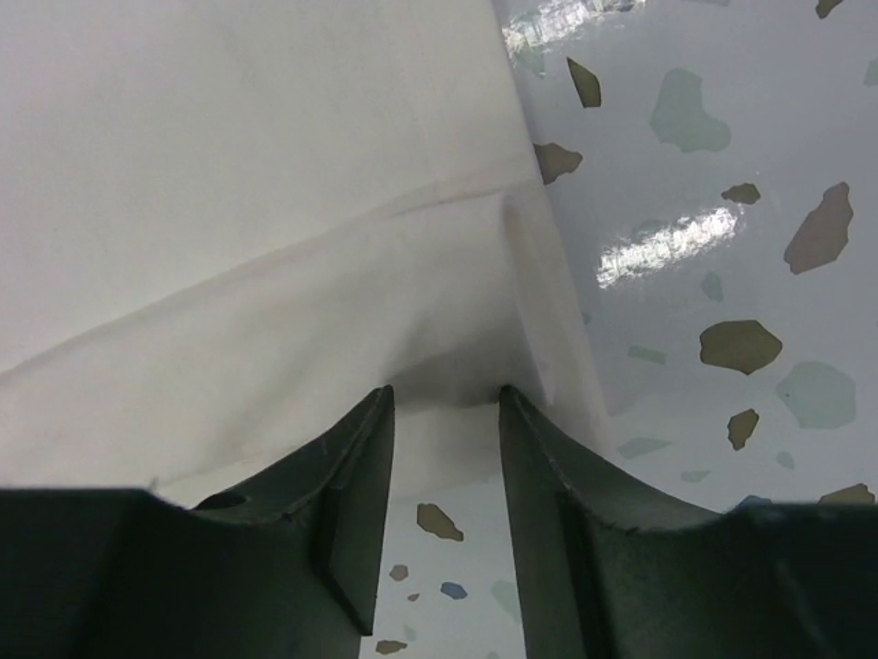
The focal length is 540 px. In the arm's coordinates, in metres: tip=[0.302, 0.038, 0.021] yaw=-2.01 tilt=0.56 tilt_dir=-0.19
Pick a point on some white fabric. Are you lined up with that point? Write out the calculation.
White fabric: pixel (187, 140)
Going straight down, the gripper lands at: (453, 380)
Offset right in the picture ≈ -0.071 m
Offset up in the picture ≈ 0.069 m
Picture right, in the arm's axes = (cos(yaw), sin(yaw)) = (cos(-2.01), sin(-2.01)) = (-0.425, -0.905)
Picture up, in the arm's axes = (-sin(yaw), cos(yaw)) = (0.905, -0.425)
Move = offset right * picture right + offset up * picture up = -0.071 * (-0.425, -0.905) + 0.069 * (0.905, -0.425) = (0.093, 0.035) m
New position = tip + move = (0.302, 0.038) + (0.093, 0.035) = (0.395, 0.073) m
Length of the move = sqrt(0.093^2 + 0.035^2) = 0.099 m
Lined up (within 0.02 m)? 0.099 >= 0.02, so no
